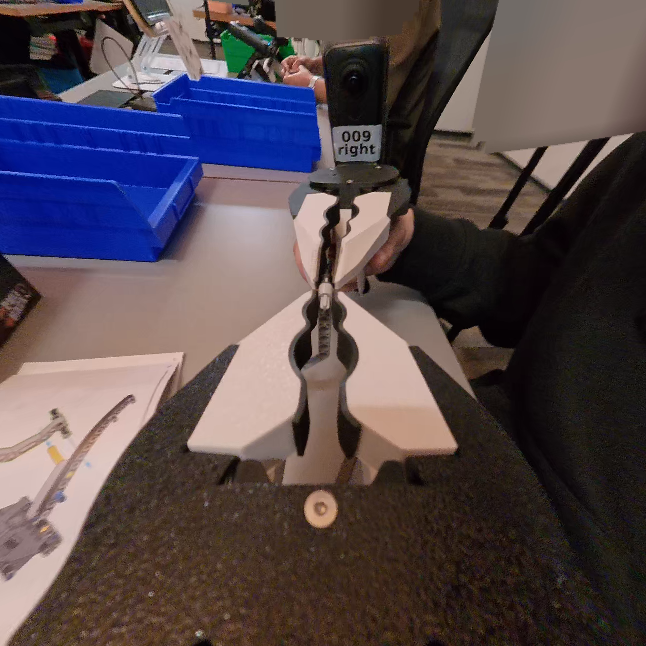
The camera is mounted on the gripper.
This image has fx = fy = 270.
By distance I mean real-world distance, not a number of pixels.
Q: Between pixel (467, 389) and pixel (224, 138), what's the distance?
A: 57.6 cm
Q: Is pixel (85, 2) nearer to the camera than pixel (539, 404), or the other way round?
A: Pixel (539, 404)
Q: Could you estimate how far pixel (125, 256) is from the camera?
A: 32.4 cm
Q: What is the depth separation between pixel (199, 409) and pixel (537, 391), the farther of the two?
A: 15.6 cm
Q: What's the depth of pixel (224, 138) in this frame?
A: 50.6 cm
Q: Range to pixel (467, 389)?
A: 26.5 cm
